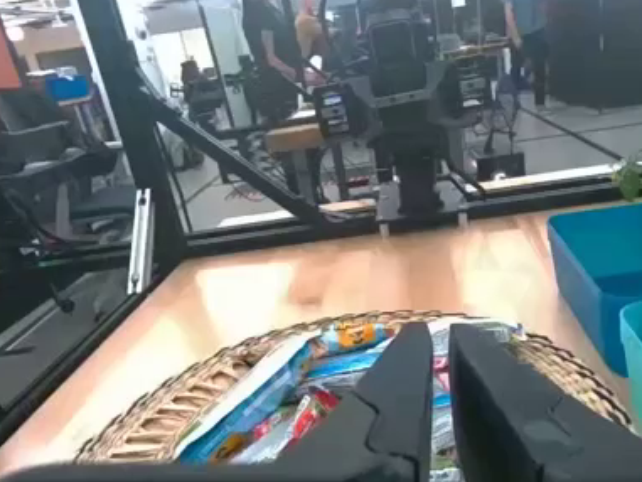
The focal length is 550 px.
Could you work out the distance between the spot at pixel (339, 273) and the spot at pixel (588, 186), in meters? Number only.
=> 0.385
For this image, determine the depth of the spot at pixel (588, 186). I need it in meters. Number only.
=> 0.736
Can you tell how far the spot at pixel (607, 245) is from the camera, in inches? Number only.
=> 19.6
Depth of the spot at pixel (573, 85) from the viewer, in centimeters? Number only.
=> 485.0
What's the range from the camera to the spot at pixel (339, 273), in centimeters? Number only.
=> 65.9
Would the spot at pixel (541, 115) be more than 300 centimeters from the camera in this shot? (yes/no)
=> yes
